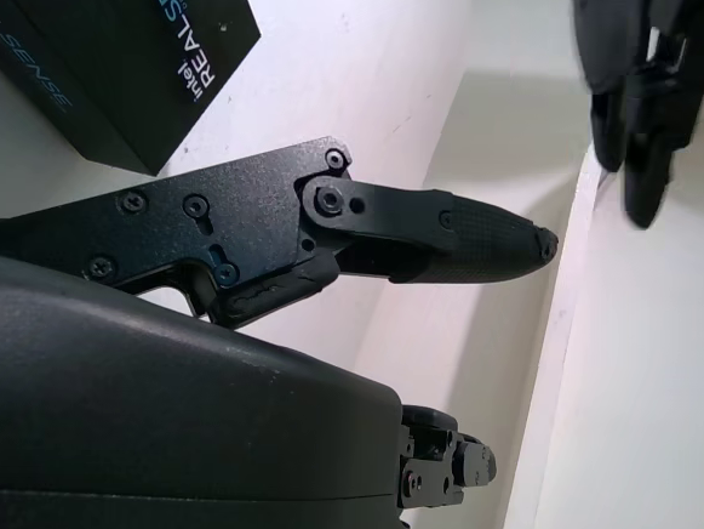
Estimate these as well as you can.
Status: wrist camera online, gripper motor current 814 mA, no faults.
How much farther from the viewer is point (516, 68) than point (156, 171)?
0.808 metres
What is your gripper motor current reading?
814 mA
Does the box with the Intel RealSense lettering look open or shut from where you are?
Shut
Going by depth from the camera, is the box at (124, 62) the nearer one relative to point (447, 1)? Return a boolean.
True
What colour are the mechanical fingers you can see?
The mechanical fingers are black.
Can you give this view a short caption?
Robot fingers beside a boxed item
